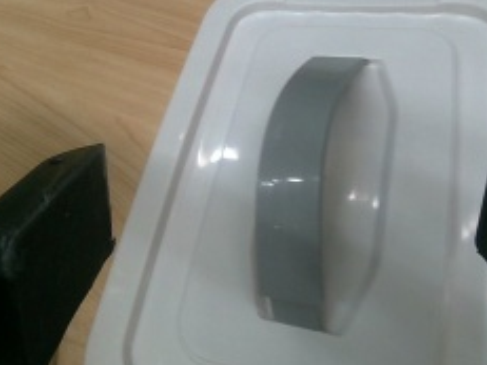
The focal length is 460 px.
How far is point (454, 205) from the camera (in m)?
0.188
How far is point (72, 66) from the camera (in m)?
0.278
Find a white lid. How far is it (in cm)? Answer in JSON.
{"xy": [431, 338], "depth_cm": 16.8}
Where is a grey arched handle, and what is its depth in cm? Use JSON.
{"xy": [296, 133], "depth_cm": 16.5}
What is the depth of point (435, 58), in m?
0.220
